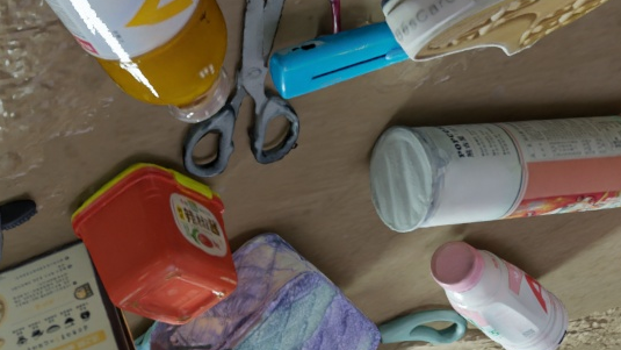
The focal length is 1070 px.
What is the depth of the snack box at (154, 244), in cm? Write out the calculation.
Endpoints: (121, 171), (198, 316)
Actual span ≈ 10.5 cm
Span in pixels = √((198 - 121)² + (316 - 171)²) = 164 px
Distance from the camera = focal length · actual span / span in pixels = 1070 · 10.5 / 164 = 68.5 cm
